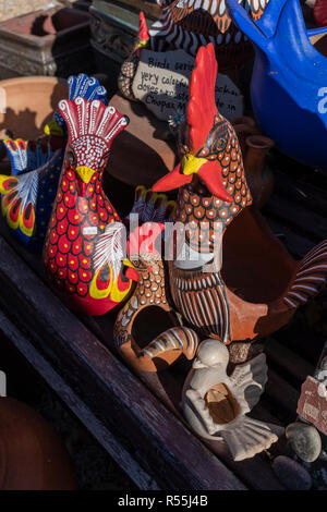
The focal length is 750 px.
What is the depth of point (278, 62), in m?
0.875
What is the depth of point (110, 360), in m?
0.860
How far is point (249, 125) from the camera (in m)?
0.956
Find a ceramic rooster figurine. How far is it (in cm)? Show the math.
Location: (87, 216)
Edges: (83, 98), (89, 314)
Span in pixels = sqrt((89 - 83)**2 + (314 - 98)**2) = 216 px
True span ~ 25.0 cm
Distance from the camera = focal length * true span / span in pixels = 750 * 25.0 / 216 = 86.8 cm
